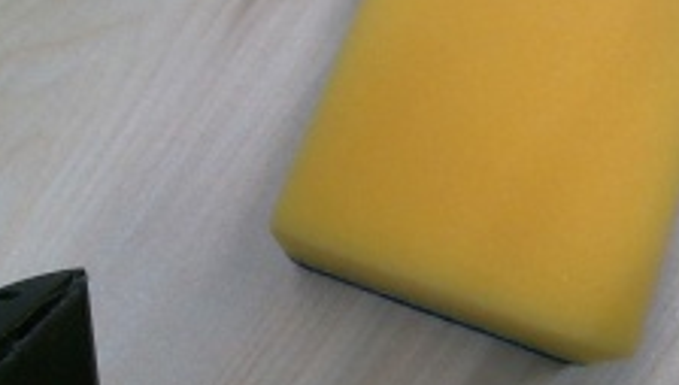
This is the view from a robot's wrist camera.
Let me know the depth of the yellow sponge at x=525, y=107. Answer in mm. The yellow sponge at x=525, y=107 sits about 126 mm away.
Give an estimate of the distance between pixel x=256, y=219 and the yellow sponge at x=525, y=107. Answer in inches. Straight line: 2.6 in.
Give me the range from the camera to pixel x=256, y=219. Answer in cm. Somewhere near 15.7 cm.
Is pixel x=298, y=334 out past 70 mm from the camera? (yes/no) yes
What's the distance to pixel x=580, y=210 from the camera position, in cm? The depth is 11.9 cm.
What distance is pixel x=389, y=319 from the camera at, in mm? Roughly 148 mm.
